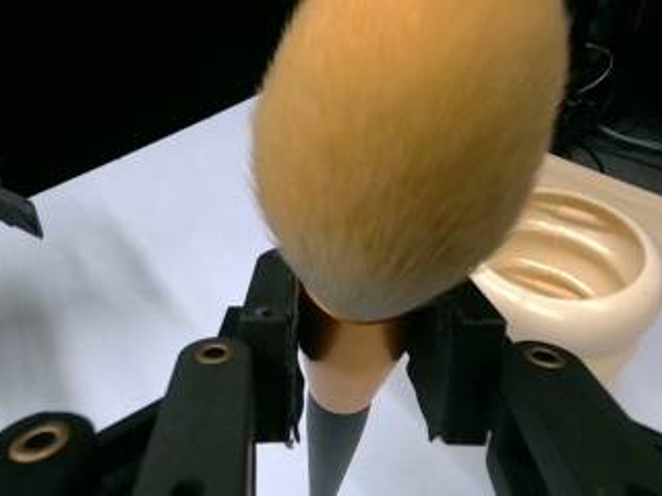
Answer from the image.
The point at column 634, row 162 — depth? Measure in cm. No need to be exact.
139 cm

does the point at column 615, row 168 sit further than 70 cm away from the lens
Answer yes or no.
yes

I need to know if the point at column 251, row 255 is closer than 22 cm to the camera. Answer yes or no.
no

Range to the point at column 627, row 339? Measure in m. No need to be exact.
0.21 m

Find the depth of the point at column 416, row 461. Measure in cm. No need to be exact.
25 cm

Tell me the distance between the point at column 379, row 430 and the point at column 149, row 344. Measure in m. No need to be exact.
0.18 m

